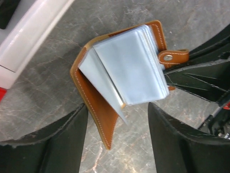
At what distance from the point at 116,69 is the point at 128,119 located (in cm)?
9.7

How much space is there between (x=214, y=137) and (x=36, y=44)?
14.6cm

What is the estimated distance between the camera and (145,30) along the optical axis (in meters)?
0.153

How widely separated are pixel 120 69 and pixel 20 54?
0.314ft

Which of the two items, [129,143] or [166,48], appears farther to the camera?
[129,143]

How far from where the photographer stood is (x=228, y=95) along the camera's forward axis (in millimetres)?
165

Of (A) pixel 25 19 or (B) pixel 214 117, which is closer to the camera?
(A) pixel 25 19

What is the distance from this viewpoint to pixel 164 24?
254mm

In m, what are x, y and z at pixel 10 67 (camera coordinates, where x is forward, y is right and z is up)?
(0.126, -0.084, 0.015)

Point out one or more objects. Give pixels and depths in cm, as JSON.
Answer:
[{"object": "card holder", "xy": [96, 104], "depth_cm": 15.1}]

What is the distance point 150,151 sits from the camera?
0.270m

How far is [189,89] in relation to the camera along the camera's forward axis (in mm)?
190

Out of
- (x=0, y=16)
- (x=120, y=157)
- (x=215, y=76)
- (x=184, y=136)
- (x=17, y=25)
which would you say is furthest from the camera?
(x=120, y=157)

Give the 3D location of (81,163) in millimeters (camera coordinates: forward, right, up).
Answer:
(208, -44, -102)

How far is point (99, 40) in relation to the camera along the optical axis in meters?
0.170

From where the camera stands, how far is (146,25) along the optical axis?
154 mm

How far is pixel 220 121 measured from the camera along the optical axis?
364 millimetres

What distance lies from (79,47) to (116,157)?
0.545ft
